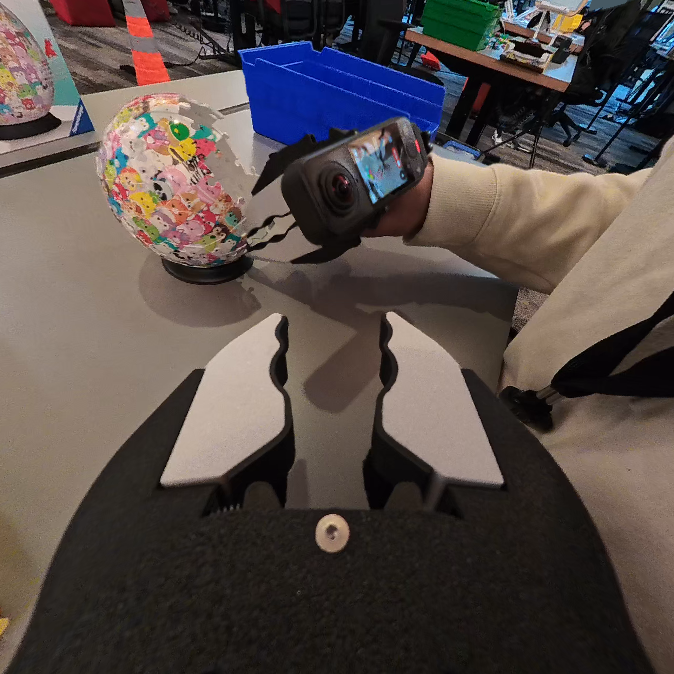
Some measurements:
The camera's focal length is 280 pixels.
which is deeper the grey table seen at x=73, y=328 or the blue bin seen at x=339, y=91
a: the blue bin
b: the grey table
a: the blue bin
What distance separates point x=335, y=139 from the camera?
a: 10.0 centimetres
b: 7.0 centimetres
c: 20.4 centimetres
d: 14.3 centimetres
c: 20.4 centimetres
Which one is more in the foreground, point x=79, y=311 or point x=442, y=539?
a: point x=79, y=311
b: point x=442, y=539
b: point x=442, y=539
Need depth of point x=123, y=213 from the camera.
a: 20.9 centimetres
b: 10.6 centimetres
a: 20.9 centimetres
